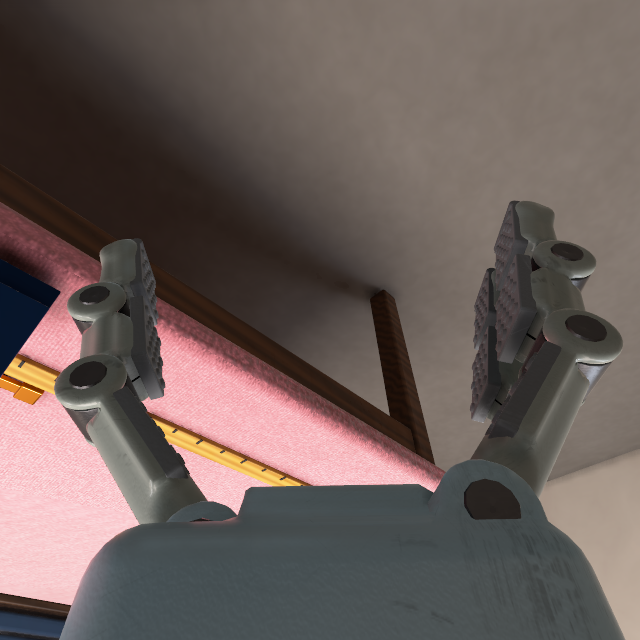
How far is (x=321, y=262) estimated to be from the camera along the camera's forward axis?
1.378 m

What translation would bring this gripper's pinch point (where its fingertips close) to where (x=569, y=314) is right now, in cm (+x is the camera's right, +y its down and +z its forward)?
(5.4, 2.0, -5.6)

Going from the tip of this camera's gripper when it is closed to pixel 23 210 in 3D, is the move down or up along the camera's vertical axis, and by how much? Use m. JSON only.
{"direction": "up", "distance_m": 0.126}

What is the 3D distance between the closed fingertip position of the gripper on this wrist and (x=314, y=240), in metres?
1.199

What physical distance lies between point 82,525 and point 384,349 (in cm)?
89.8

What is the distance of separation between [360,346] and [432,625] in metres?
1.618

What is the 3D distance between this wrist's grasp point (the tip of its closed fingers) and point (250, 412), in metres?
0.552

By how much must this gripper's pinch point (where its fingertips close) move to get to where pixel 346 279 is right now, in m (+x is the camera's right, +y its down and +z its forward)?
(0.092, -0.120, 1.283)

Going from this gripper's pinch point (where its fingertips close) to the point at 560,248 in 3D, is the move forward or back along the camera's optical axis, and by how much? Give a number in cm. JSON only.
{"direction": "back", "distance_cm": 3.7}

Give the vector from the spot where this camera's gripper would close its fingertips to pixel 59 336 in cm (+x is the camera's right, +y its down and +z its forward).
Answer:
(-34.0, 4.3, 39.1)

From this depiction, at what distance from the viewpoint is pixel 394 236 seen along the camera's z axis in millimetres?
1316

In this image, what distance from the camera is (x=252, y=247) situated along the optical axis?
52.47 inches

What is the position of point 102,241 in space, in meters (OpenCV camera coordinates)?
(-0.332, -0.120, 0.625)

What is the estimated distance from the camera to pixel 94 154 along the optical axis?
112.4 cm

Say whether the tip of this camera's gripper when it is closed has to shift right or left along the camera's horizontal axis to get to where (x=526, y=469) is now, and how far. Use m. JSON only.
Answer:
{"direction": "right", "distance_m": 0.034}

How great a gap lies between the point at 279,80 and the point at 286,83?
0.018 m

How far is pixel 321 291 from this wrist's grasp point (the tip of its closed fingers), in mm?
1319

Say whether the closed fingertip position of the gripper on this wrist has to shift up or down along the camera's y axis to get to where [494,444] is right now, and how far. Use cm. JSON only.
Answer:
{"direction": "down", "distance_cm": 4.3}

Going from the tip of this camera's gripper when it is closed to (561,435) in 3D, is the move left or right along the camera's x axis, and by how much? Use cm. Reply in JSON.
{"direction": "right", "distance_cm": 4.3}

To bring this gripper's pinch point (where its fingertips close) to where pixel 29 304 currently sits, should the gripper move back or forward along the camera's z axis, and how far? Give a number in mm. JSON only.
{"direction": "forward", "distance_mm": 259}
